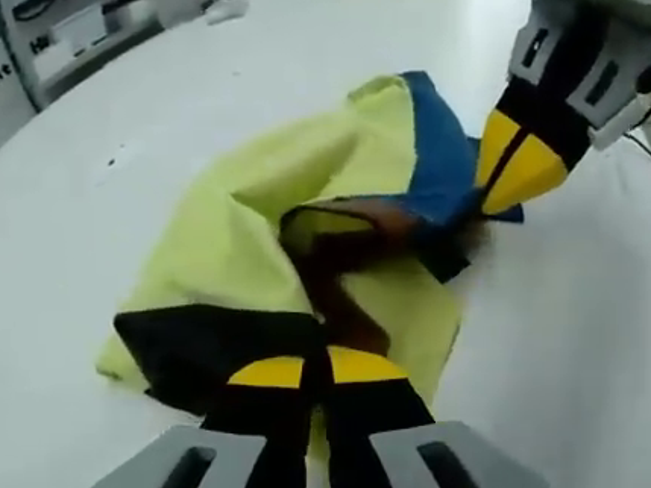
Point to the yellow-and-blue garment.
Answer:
(284,234)

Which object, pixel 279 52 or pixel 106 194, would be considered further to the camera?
pixel 279 52

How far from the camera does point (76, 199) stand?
27.5cm

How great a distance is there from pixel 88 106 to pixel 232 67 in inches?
12.52

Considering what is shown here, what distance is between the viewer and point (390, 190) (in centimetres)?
20.3

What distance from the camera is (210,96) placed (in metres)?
0.374

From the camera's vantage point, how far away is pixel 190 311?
0.123 metres

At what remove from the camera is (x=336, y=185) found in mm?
206

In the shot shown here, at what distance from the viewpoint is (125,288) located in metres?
0.201

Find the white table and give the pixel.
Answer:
(41, 294)

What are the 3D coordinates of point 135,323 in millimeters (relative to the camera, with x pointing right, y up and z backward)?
(-85, -38, -125)

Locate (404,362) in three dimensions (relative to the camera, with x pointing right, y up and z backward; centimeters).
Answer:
(3.6, -5.6, -14.1)

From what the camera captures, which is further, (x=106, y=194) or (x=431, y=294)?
(x=106, y=194)

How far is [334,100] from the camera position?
0.324 meters

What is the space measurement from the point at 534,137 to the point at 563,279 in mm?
105

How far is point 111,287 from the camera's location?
203mm

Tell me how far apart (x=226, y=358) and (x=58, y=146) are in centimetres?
50.9

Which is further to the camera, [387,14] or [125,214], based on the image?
[387,14]

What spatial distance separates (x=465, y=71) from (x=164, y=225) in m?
0.392
